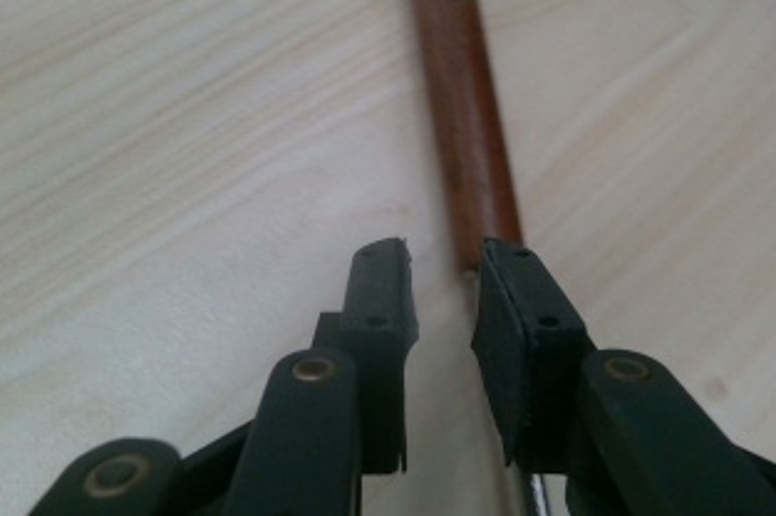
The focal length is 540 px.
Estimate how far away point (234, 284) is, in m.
0.129
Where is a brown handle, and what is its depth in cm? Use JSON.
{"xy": [472, 145], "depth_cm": 12.8}
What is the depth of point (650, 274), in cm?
14.5
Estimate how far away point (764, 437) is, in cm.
14.0
